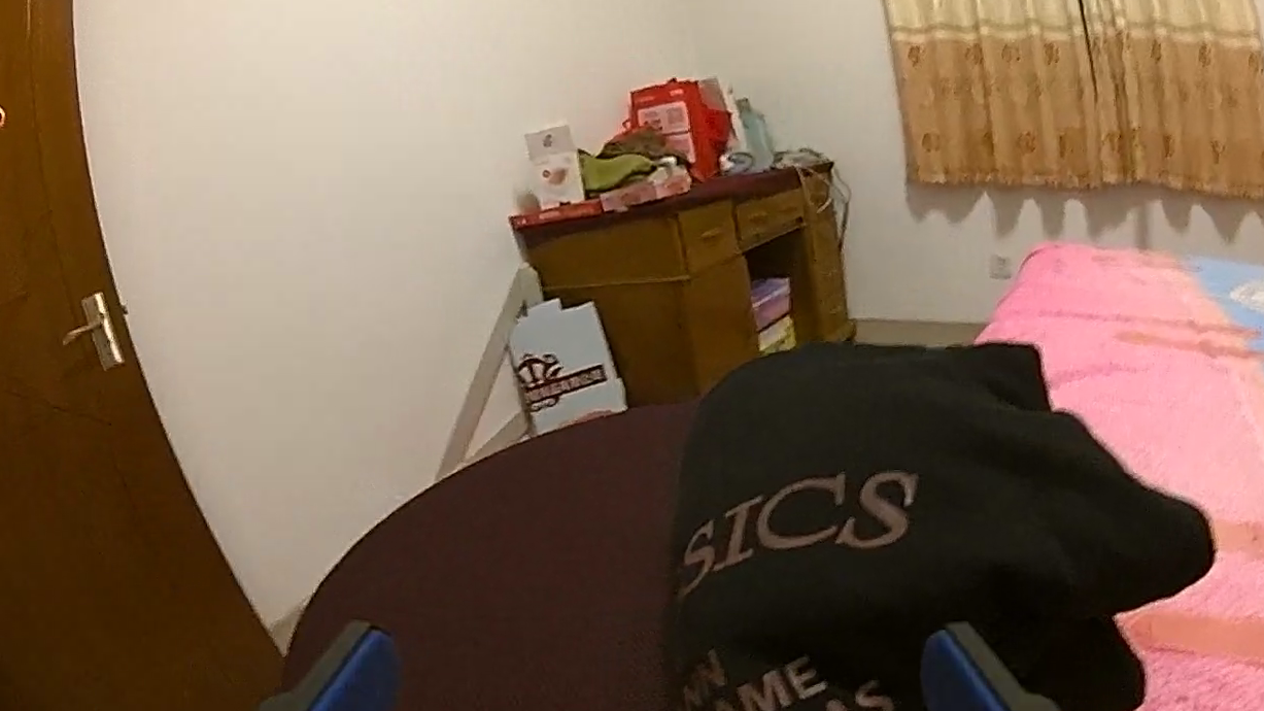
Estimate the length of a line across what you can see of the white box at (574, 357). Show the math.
True size ≈ 28.2 cm
Endpoints: (514, 375), (610, 347)
Size in pixels = √((610 − 514)² + (375 − 347)²) = 100 px
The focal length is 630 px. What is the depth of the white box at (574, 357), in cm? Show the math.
Depth = focal length × true size / size in pixels = 630 × 28.2 / 100 = 177.7 cm
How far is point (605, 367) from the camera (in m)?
1.675
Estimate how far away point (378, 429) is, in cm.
139.2
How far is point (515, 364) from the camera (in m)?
1.695
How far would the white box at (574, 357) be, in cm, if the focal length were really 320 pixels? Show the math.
Depth = focal length × true size / size in pixels = 320 × 28.2 / 100 = 90.2 cm
